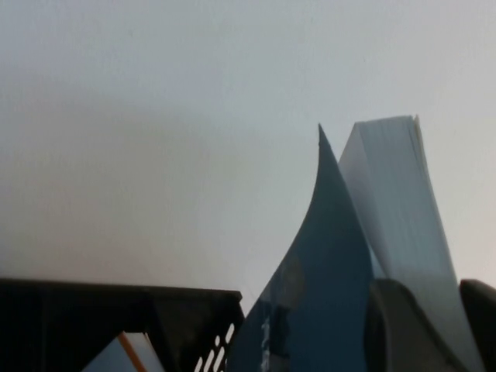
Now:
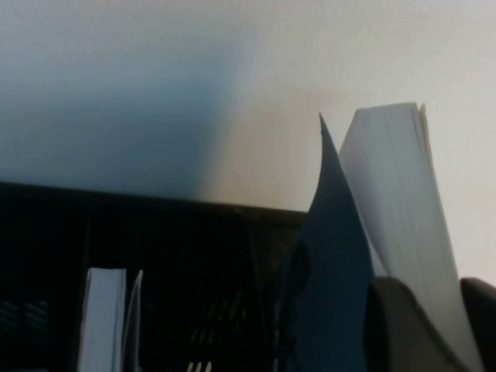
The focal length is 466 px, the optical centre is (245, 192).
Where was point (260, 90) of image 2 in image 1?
[144, 204]
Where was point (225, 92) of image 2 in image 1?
[121, 206]
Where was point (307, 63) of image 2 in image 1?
[173, 188]
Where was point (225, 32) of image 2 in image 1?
[121, 172]
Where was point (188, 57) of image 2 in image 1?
[97, 187]
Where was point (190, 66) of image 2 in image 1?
[97, 192]
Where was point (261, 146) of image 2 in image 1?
[147, 240]
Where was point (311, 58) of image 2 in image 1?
[175, 185]
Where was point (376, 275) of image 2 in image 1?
on the gripper
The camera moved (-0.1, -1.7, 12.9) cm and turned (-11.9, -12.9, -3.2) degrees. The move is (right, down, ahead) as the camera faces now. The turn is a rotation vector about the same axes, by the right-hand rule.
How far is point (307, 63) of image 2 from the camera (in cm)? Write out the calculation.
In image 1: (173, 188)
Lens distortion: small
With the camera's turn undone = (173, 188) rotated by (11.9, 12.9, 3.2) degrees = (282, 89)
Shift in y = 89 − 63 = 26 px
Pixels from centre = 89 − 192 = -103 px
Depth = (focal length × move down − pixels from centre × move ahead) ÷ shift = (466 × (-1.7) − (-103) × 12.9) ÷ 26 = (-792.2 − (-1328.7)) ÷ 26 = 536.5 ÷ 26 = 20.6 cm
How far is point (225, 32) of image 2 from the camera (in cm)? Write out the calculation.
In image 1: (121, 172)
Lens distortion: small
With the camera's turn undone = (121, 172) rotated by (11.9, 12.9, 3.2) degrees = (231, 71)
Shift in y = 71 − 32 = 39 px
Pixels from centre = 71 − 192 = -121 px
Depth = (focal length × move down − pixels from centre × move ahead) ÷ shift = (466 × (-1.7) − (-121) × 12.9) ÷ 39 = (-792.2 − (-1560.9)) ÷ 39 = 768.7 ÷ 39 = 19.7 cm
